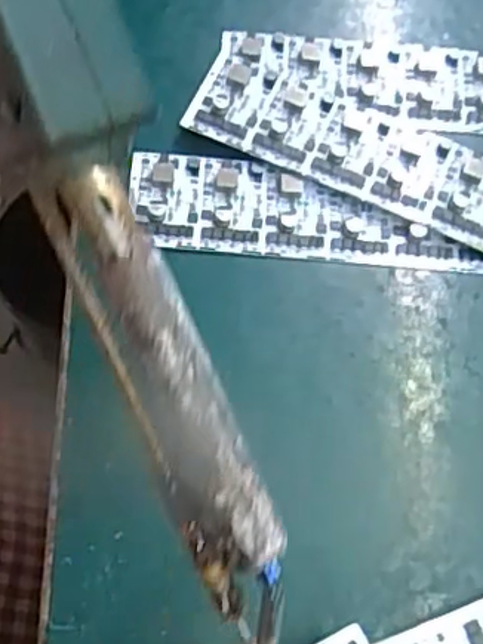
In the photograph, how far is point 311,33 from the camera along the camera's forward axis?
13.64 inches

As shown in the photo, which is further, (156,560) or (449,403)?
(449,403)

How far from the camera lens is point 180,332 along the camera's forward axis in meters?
0.15

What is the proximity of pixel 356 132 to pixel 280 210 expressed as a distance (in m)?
0.04

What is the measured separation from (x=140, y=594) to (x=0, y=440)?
0.18 m

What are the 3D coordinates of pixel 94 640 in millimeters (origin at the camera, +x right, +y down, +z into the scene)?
(-45, 96, 250)

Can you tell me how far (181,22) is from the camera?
345 mm

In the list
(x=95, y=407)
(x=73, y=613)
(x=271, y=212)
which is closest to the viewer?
(x=73, y=613)

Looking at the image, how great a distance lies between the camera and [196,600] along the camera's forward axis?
25.7 cm

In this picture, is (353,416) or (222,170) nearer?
(353,416)

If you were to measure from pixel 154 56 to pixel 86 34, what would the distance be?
200mm

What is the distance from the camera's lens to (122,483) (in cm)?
27.0

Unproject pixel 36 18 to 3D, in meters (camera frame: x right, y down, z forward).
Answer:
(-0.034, -0.050, 0.134)

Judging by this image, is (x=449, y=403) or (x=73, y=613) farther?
(x=449, y=403)

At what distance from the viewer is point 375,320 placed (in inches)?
11.89

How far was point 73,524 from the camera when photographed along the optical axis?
26.5 cm

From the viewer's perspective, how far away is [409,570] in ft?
0.88

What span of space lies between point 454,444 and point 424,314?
0.05 m

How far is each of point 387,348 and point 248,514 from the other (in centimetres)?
15.3

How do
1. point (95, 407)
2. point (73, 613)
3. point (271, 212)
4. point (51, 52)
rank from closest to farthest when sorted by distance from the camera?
point (51, 52) → point (73, 613) → point (95, 407) → point (271, 212)

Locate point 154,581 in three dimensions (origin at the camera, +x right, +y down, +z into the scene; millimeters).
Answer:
(-27, 81, 258)

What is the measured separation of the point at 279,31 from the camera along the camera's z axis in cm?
34.5
